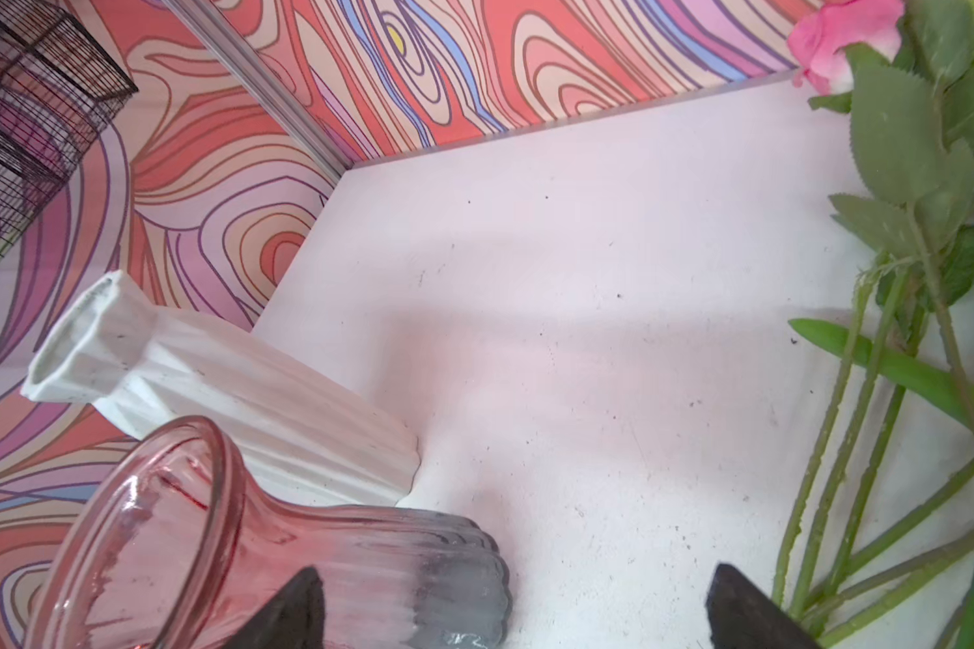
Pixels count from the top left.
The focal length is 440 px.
the move, not forward, that aims the claw at the knobbly green flower stem at pixel x=866, y=286, in cm? Return JSON. Positive means right and up.
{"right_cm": 19.9, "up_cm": 0.5}

How far left or right should I steer the arm to line up with the white vase at pixel x=158, y=364, in cm? Return JSON. Use signs: + is right.
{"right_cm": -18.1}

The knobbly green flower stem at pixel x=866, y=286: still ahead of the fingertips after they advance 9 cm in the direction they face? Return JSON.
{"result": true}

What's the along-axis gap between the gripper tips and the white vase at pixel x=158, y=364, in cm? Return JSON.
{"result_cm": 14.0}

